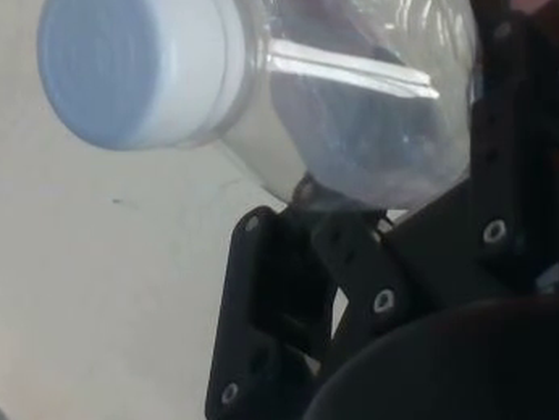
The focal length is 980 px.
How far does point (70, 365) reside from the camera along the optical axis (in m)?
0.668

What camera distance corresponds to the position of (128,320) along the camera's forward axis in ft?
2.189

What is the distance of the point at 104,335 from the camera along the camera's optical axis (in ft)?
2.183

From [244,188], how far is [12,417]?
20.7 centimetres

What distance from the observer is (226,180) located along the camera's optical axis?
0.632 m

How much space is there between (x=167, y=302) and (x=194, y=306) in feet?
0.074

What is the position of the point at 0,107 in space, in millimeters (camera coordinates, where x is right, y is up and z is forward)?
(-148, 55, 531)

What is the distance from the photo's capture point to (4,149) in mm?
548

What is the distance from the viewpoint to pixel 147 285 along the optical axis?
657mm

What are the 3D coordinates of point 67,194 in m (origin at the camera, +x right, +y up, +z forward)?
(-0.124, 0.009, 0.584)

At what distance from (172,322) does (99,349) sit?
5.2 cm

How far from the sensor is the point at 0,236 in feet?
1.908

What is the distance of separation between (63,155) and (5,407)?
177 mm

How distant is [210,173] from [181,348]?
149 millimetres

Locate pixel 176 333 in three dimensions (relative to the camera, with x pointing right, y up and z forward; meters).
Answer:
(-0.072, -0.086, 0.696)

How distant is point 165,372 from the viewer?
0.714 m

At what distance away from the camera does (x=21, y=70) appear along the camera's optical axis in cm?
52.3

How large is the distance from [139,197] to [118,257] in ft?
0.152
